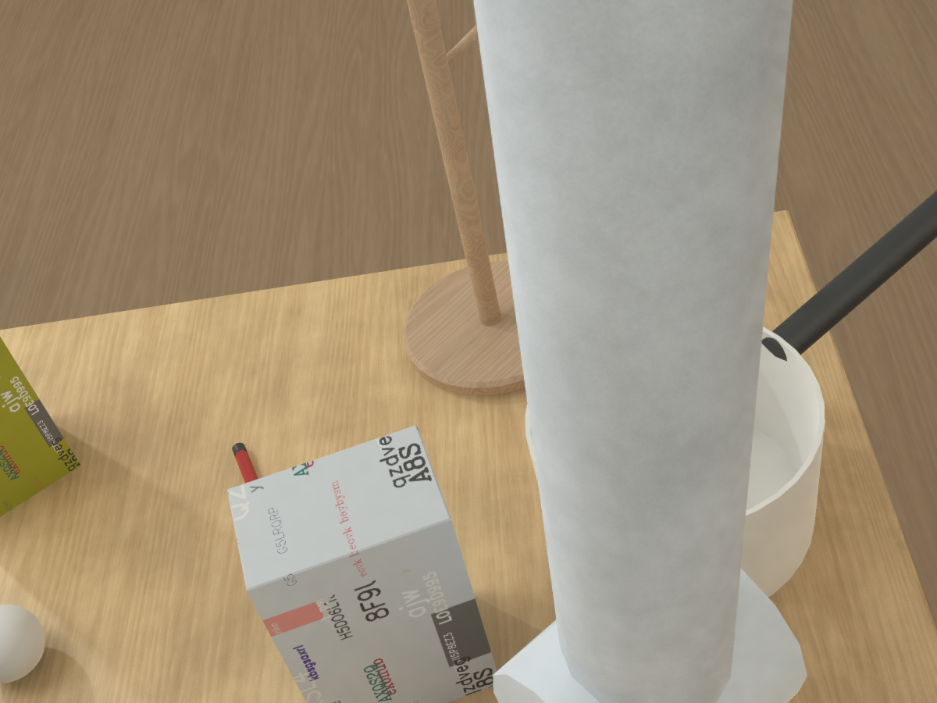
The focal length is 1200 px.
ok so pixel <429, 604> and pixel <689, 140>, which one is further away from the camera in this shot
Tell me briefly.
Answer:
I think pixel <429, 604>.
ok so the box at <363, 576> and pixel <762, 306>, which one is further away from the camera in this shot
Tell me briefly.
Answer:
I think the box at <363, 576>.
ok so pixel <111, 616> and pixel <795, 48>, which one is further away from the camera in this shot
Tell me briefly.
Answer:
I think pixel <795, 48>.
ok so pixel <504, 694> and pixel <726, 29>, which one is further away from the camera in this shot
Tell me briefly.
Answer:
I think pixel <504, 694>.
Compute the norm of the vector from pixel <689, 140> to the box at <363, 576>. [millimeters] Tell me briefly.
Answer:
It comes to 364 mm.
